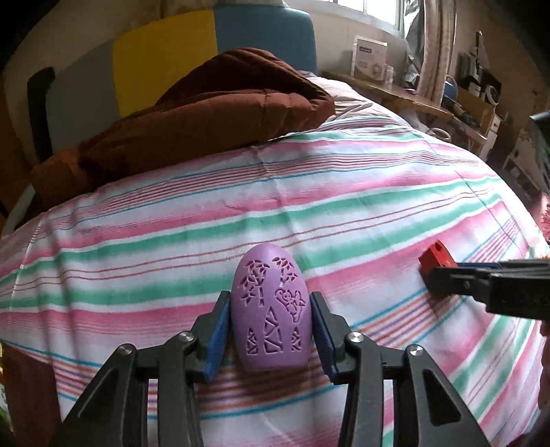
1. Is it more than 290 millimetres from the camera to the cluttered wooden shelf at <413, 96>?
yep
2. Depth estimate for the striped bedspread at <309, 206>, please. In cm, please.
18.3 centimetres
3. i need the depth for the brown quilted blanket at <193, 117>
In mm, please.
199 millimetres
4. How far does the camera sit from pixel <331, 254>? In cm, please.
15.2 centimetres
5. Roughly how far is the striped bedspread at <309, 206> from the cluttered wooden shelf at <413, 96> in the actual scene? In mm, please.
986 millimetres
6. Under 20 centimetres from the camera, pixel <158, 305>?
yep
